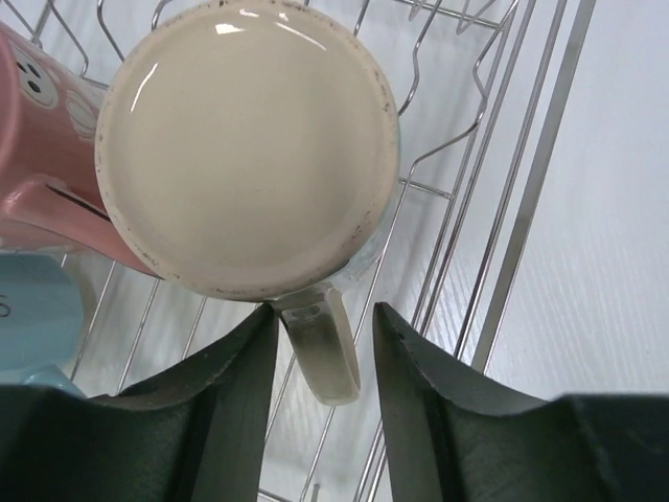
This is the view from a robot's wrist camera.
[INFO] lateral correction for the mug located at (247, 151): 0.018 meters to the left
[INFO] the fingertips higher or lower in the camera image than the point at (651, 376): higher
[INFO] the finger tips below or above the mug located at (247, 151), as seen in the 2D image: below
